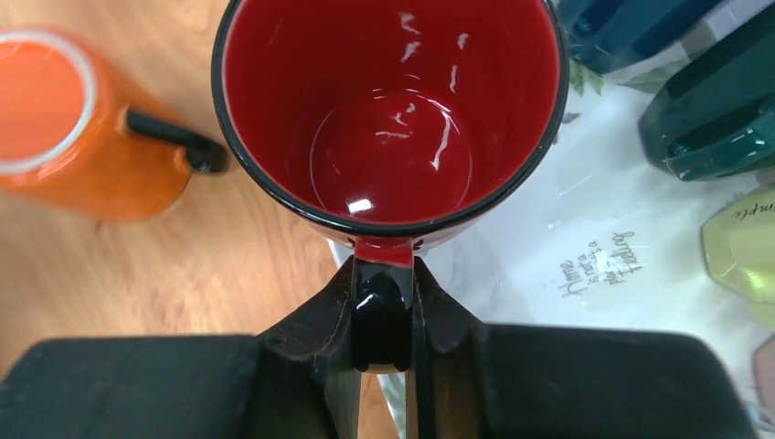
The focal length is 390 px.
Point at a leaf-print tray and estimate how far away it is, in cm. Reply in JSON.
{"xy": [536, 269], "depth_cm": 25.5}
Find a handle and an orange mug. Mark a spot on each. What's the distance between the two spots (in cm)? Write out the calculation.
Handle: pixel (206, 153), depth ~ 22.1 cm
Orange mug: pixel (100, 157), depth ~ 18.7 cm
Gap in the image plane ~ 3.7 cm
Depth gap = 22.1 - 18.7 = 3.4 cm
Total distance = sqrt(gap in the image plane**2 + depth gap**2) = sqrt(3.7**2 + 3.4**2) = 5.0 cm
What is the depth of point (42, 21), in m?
0.277
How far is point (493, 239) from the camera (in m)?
0.257
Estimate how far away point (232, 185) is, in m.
0.263
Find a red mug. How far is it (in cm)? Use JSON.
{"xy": [391, 98], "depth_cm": 14.7}
